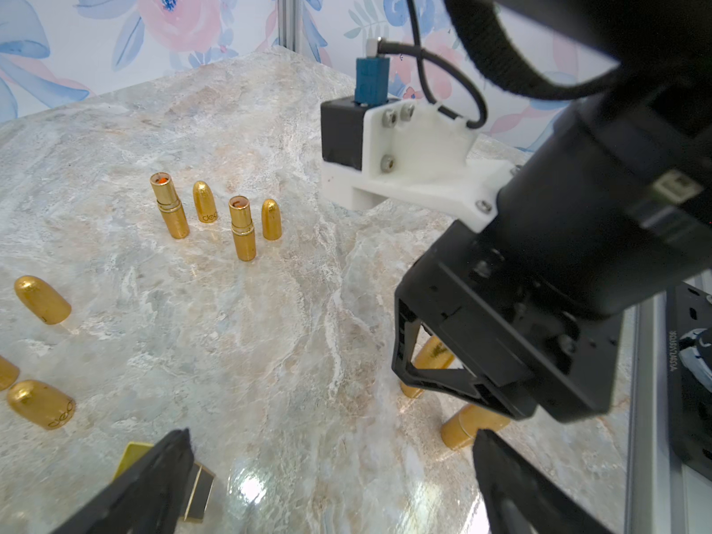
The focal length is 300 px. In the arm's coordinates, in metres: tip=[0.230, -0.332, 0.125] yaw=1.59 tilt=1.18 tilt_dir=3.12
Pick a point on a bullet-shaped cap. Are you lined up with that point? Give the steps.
Bullet-shaped cap: pixel (38, 295)
Where the gripper would land if lowered straight down: (315, 491)
Error right in the picture ≈ -0.203 m
Error up in the picture ≈ 0.105 m
Picture right, in the arm's axes = (cos(yaw), sin(yaw)) = (cos(1.59), sin(1.59)) = (-0.019, 1.000)
Picture up, in the arm's axes = (-sin(yaw), cos(yaw)) = (-1.000, -0.019)
Move = error right × picture right + error up × picture up = -0.203 × (-0.019, 1.000) + 0.105 × (-1.000, -0.019) = (-0.101, -0.205) m
New position = tip + move = (0.230, -0.332) + (-0.101, -0.205) = (0.129, -0.537) m
Distance to move = √((-0.101)² + (-0.205)²) = 0.229 m
Lined up (within 0.02 m)? 0.229 ≥ 0.02, so no
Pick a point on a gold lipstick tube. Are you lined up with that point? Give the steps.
Gold lipstick tube: pixel (171, 208)
Where the gripper would land if lowered straight down: (315, 491)
Error right in the picture ≈ -0.139 m
Error up in the picture ≈ 0.195 m
Picture right, in the arm's axes = (cos(yaw), sin(yaw)) = (cos(1.59), sin(1.59)) = (-0.019, 1.000)
Picture up, in the arm's axes = (-sin(yaw), cos(yaw)) = (-1.000, -0.019)
Move = error right × picture right + error up × picture up = -0.139 × (-0.019, 1.000) + 0.195 × (-1.000, -0.019) = (-0.192, -0.143) m
New position = tip + move = (0.230, -0.332) + (-0.192, -0.143) = (0.038, -0.475) m
Distance to move = √((-0.192)² + (-0.143)²) = 0.239 m
Lined up (within 0.02 m)? 0.239 ≥ 0.02, so no
